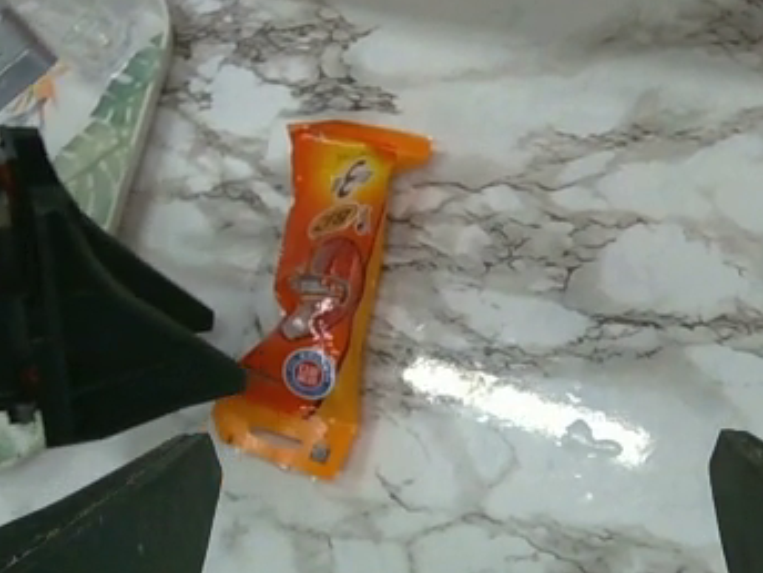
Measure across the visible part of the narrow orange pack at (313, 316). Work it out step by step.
True size ≈ 17.4 cm
Edge pixels: (274, 460), (365, 125)
Size in the image = sqrt((365 - 274)^2 + (460 - 125)^2) = 347 px
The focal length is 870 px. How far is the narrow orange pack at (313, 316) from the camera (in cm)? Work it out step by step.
Distance = focal length * true size / size in the image = 870 * 17.4 / 347 = 43.6 cm
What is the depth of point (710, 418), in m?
0.378
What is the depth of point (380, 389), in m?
0.429
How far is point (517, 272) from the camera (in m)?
0.423
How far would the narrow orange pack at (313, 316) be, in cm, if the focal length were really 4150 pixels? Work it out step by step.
Distance = focal length * true size / size in the image = 4150 * 17.4 / 347 = 208.1 cm
